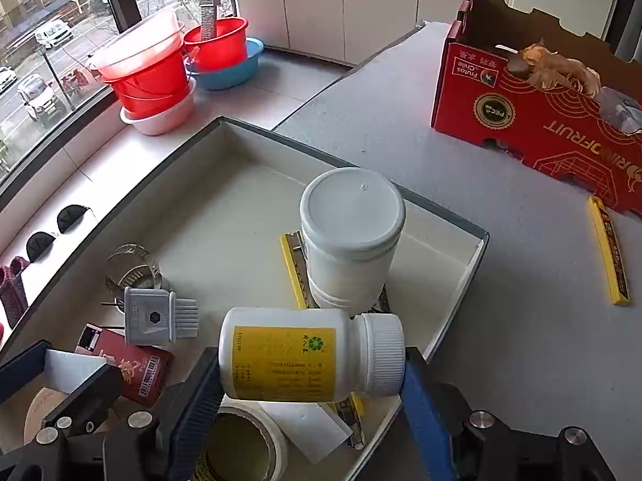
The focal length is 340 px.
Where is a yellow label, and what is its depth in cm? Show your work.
Position in the image: (275, 361)
Opposite edges: (231, 363), (335, 365)
Size in the image = sqrt((335 - 231)**2 + (365 - 363)**2) = 104 px
Physical size ~ 3.2 cm
Depth = focal length * physical size / size in the image = 340 * 3.2 / 104 = 10.5 cm
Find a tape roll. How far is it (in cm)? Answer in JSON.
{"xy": [242, 461], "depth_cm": 14.6}
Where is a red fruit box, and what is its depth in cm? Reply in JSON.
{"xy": [555, 129], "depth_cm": 19.5}
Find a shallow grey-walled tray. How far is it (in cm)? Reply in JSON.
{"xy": [212, 214], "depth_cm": 22.4}
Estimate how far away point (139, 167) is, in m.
1.066
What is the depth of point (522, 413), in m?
0.149
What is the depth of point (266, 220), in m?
0.218
